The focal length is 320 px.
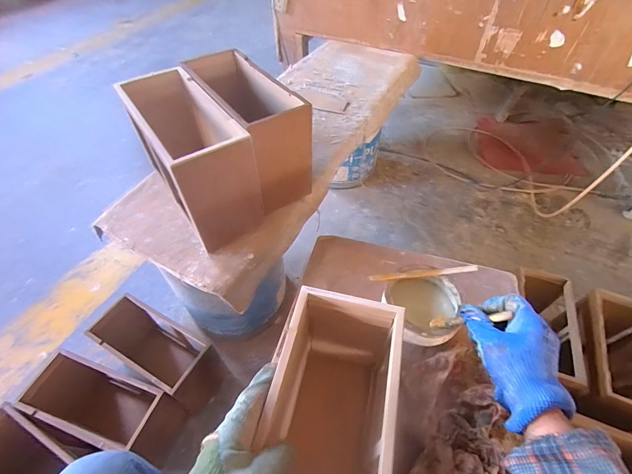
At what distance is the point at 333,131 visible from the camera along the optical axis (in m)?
0.845

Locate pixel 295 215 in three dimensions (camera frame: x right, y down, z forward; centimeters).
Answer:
(-4.5, -4.7, 69.9)

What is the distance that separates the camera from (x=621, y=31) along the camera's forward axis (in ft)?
2.870

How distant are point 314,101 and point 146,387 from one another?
84.6cm

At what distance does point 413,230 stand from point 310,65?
2.356ft

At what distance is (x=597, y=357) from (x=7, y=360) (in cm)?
176.9

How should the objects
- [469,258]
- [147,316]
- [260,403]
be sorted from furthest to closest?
[469,258] → [147,316] → [260,403]

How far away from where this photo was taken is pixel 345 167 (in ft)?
4.523

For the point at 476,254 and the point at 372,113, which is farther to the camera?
the point at 476,254

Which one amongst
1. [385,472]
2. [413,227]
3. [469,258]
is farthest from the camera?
[413,227]

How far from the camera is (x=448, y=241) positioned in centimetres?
120.4

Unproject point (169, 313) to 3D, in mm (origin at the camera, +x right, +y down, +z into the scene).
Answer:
(-523, 273, 1152)

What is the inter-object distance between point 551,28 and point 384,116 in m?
0.540

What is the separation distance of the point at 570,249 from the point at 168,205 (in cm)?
137.9

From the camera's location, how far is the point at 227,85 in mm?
676

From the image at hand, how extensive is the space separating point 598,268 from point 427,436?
1158 millimetres

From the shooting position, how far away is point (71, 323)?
1220 millimetres

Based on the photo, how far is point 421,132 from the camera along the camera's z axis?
170.3cm

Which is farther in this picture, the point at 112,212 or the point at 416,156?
the point at 416,156

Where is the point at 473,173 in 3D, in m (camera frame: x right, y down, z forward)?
(0.729, -0.295, 1.491)

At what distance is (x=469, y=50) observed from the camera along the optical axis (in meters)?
1.087

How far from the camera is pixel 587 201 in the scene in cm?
132.0
